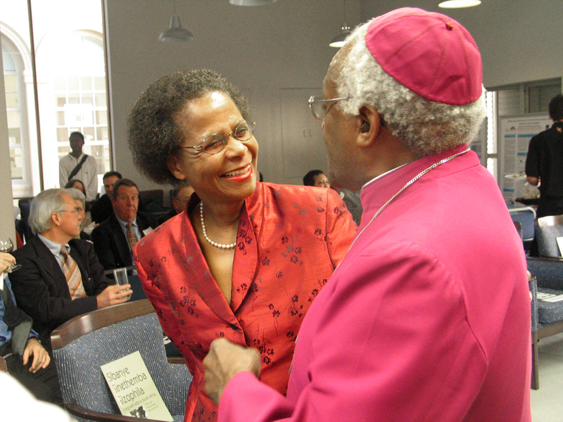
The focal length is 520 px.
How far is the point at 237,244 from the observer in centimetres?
136

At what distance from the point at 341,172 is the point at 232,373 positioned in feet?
1.33

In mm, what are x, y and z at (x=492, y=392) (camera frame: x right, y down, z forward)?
(289, 249, 718)

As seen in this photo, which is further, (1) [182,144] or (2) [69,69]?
(2) [69,69]

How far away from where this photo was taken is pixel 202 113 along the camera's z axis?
53.9 inches

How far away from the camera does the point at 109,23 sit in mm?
8984

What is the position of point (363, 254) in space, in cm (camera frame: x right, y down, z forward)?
(11, 6, 71)

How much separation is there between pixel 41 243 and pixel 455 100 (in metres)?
2.97

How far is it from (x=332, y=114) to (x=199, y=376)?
0.80 metres

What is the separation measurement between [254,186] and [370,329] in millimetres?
755

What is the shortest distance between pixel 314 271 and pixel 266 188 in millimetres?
271

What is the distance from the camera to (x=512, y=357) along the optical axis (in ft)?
2.40

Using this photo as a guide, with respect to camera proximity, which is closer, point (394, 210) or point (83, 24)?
point (394, 210)

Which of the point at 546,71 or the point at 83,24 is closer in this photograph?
the point at 546,71

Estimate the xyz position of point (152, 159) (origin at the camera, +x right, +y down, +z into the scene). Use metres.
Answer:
(-0.37, -0.15, 1.51)

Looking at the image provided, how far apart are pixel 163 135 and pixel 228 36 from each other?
9030mm

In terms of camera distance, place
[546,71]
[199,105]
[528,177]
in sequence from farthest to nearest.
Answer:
[546,71], [528,177], [199,105]

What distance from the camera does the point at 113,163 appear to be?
30.4 feet

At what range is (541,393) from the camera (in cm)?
345

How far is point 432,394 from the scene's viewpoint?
0.67m

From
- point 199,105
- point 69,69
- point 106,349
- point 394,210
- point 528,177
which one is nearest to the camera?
point 394,210

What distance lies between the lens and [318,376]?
0.73 meters

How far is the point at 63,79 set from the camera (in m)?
9.41
